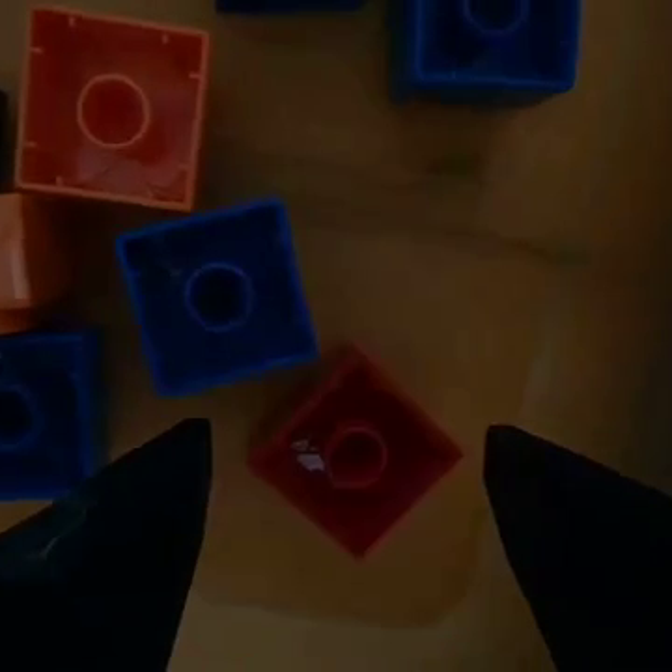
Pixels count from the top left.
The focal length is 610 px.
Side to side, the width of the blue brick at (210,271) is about 1.2 in.
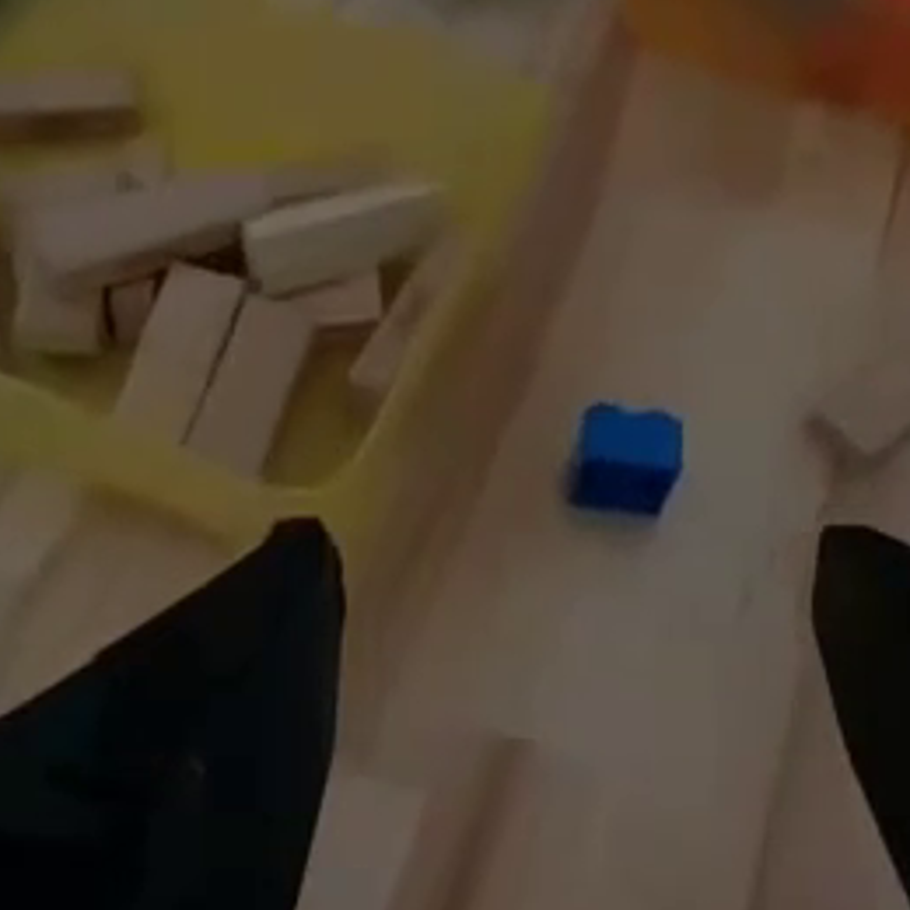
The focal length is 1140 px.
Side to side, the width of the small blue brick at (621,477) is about 1.3 in.
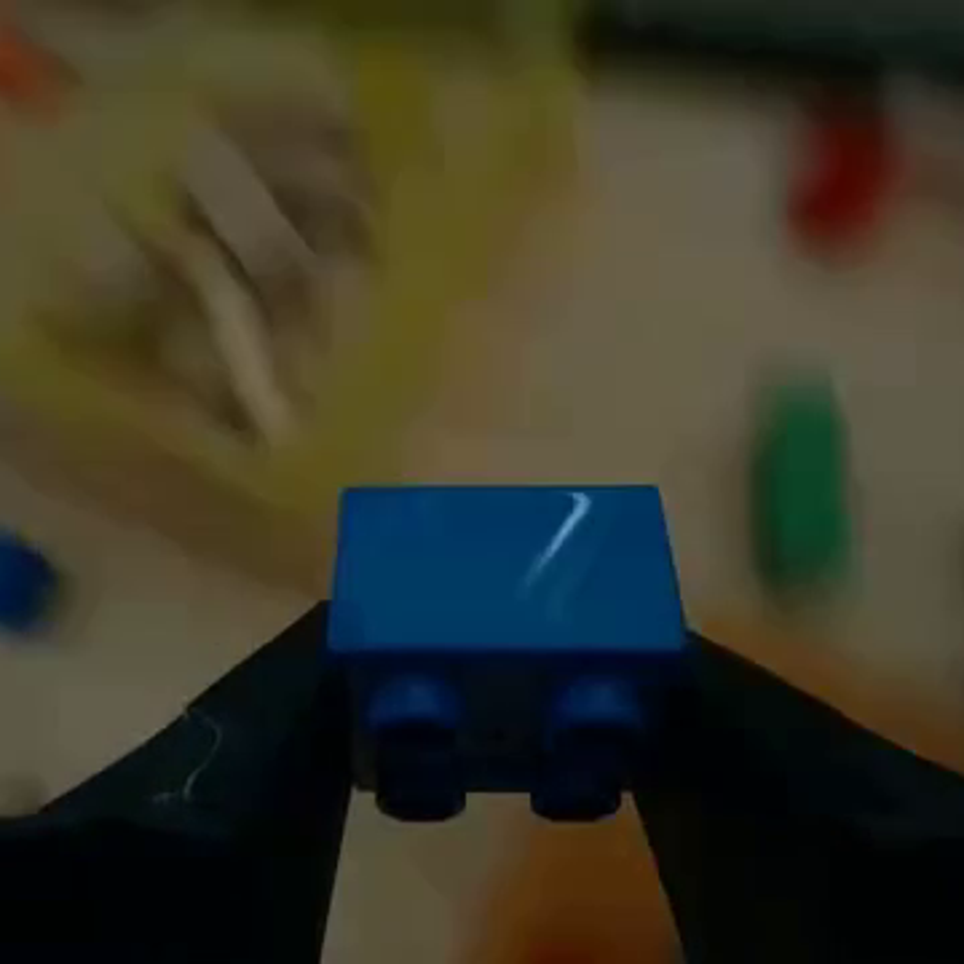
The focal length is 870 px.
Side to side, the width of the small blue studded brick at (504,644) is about 1.3 in.
